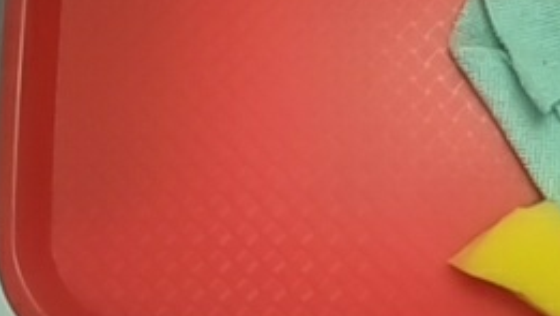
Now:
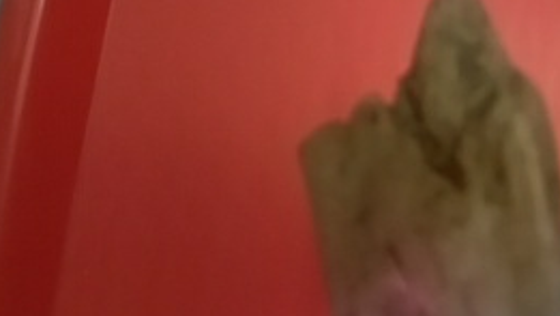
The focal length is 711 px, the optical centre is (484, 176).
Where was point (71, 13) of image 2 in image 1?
out of view
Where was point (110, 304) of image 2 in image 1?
[88, 40]
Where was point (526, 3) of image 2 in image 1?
out of view
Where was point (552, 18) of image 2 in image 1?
out of view
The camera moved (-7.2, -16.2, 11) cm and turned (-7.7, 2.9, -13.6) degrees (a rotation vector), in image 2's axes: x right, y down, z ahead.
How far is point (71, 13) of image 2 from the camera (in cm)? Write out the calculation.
Same point in image 1: out of view, so can't triangulate
Estimated depth ≈ 14.9 cm
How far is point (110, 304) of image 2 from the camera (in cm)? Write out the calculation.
Same point in image 1: (88, 40)
Lens distortion: too large to triangulate
Estimated depth ≈ 15.9 cm
